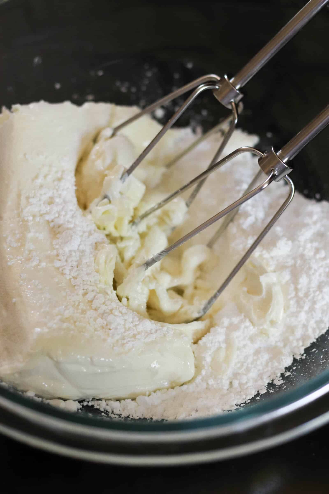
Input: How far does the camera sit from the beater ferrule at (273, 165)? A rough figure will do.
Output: About 25 centimetres from the camera.
